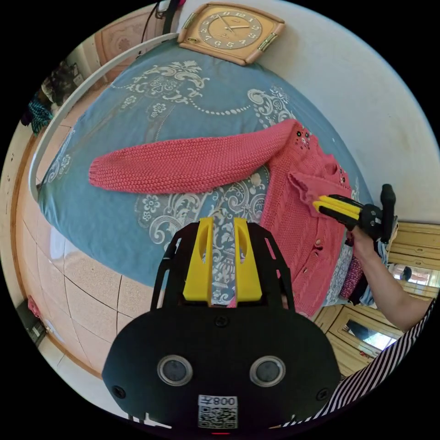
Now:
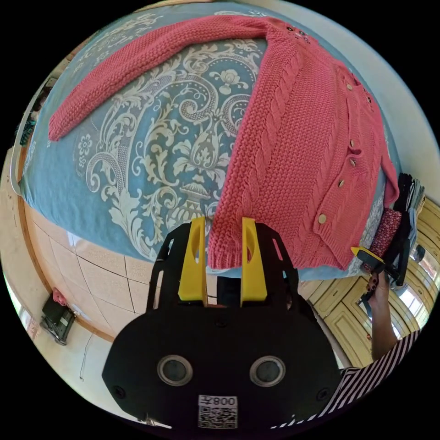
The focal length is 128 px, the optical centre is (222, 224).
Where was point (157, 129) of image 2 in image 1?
[215, 214]
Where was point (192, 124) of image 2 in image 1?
[234, 213]
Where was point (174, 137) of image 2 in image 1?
[224, 220]
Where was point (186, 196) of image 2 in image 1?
[226, 255]
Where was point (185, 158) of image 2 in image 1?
[228, 233]
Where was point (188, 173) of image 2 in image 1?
[229, 242]
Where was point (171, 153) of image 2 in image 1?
[221, 229]
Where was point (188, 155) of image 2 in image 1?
[230, 232]
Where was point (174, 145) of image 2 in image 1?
[223, 225]
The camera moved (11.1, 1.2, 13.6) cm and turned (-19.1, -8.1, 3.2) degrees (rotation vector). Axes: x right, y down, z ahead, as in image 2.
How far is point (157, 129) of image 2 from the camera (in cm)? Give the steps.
In image 1: (215, 214)
Lens distortion: too large to triangulate
Depth by eye ≈ 13.8 cm
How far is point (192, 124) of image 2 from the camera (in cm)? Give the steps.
In image 1: (234, 213)
Lens distortion: too large to triangulate
Depth by eye ≈ 14.8 cm
